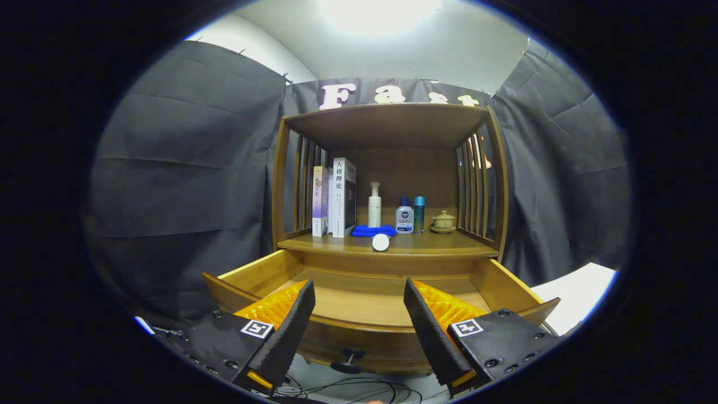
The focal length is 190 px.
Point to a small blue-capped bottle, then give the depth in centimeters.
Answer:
(404, 219), 59.5 centimeters

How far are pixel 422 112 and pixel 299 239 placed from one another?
50.6cm

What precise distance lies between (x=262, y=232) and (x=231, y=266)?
28.8 centimetres

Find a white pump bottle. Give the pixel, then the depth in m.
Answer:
[375,205], 0.619 m

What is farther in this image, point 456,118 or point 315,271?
point 315,271

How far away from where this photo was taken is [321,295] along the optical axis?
14.06 inches

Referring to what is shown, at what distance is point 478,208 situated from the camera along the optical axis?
17.84 inches

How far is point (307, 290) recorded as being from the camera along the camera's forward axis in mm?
122

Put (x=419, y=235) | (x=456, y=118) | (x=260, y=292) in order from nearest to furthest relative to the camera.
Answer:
(x=260, y=292) < (x=456, y=118) < (x=419, y=235)

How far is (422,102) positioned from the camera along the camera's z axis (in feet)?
1.217

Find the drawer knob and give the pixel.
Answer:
(347, 361)

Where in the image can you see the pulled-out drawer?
(358, 303)

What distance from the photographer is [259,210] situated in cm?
91.6

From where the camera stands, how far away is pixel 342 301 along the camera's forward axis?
0.336 m

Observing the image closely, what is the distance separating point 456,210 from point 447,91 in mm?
1485

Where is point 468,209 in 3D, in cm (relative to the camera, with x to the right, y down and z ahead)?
(36.0, 2.6, 53.9)

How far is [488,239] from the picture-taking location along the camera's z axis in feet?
1.246

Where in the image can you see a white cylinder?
[380, 242]

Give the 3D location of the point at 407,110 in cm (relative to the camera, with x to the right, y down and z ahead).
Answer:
(12.0, -26.3, 40.3)

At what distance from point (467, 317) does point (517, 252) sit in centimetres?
116.1

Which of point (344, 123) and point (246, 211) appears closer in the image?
point (344, 123)

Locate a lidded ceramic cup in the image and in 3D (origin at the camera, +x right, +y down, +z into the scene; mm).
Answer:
(443, 222), at (286, 76, 579)

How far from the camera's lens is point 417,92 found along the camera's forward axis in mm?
1315
